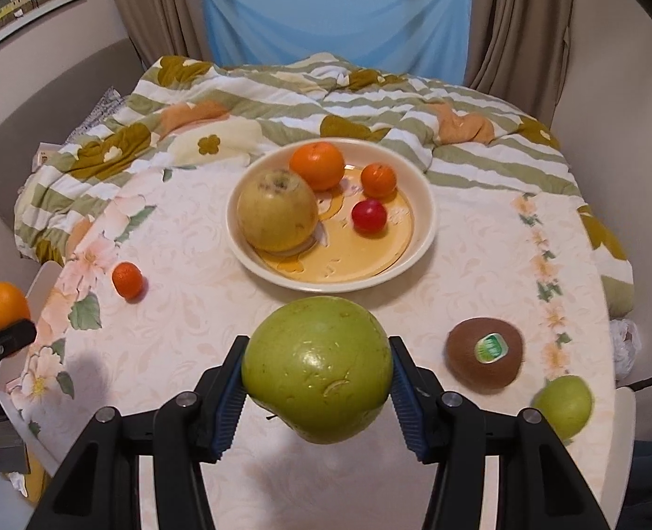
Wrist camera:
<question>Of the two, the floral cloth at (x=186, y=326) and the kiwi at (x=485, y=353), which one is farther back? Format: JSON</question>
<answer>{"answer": "floral cloth"}</answer>
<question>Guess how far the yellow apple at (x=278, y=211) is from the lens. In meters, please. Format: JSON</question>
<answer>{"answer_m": 0.218}</answer>
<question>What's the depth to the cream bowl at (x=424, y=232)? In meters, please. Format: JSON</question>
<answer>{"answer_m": 0.239}</answer>
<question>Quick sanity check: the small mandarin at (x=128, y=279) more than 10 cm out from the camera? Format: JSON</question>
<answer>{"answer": true}</answer>
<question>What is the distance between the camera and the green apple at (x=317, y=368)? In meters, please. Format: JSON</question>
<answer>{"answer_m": 0.082}</answer>
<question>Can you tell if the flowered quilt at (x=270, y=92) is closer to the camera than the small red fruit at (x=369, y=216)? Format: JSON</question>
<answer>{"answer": false}</answer>
